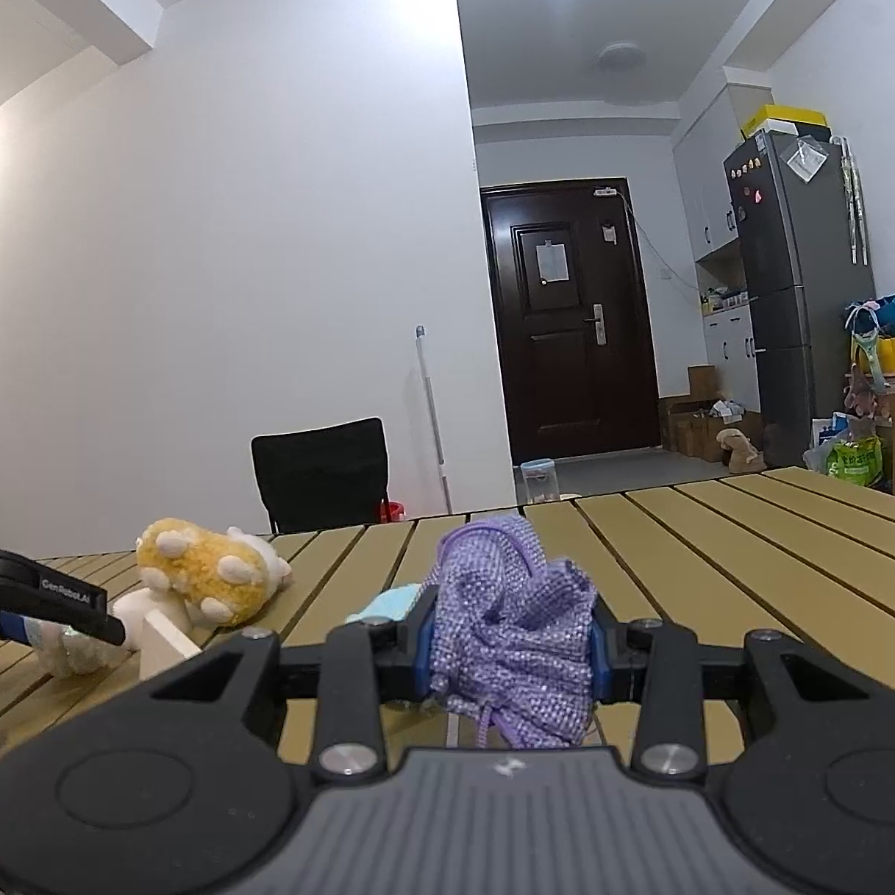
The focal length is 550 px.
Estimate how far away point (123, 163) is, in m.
1.547
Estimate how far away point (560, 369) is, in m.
4.054
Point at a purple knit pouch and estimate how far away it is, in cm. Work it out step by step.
Location: (510, 637)
Edge pixels: (433, 627), (591, 634)
Span in pixels = √((591 − 433)² + (634 − 627)²) = 158 px
Actual span ≈ 3.3 cm
Distance from the camera = focal length × actual span ÷ span in pixels = 550 × 3.3 ÷ 158 = 11.5 cm
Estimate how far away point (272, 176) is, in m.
1.614
